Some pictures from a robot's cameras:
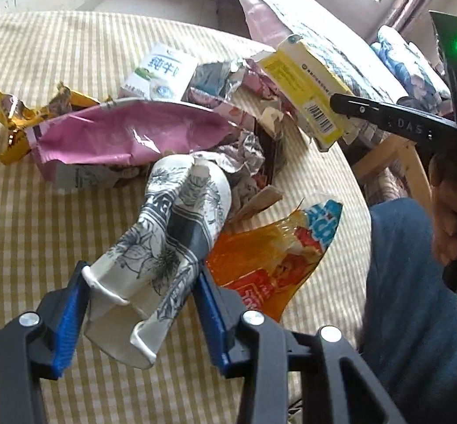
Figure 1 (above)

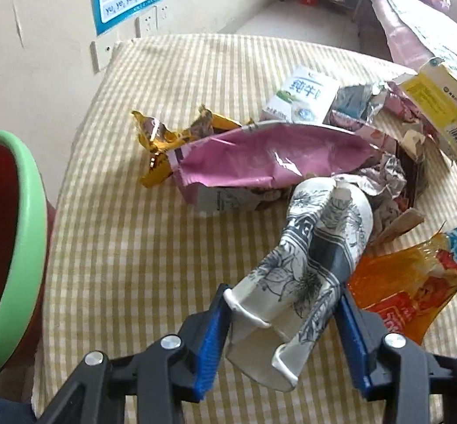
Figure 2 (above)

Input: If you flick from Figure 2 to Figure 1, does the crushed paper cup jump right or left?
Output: left
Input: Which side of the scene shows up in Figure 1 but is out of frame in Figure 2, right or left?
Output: right
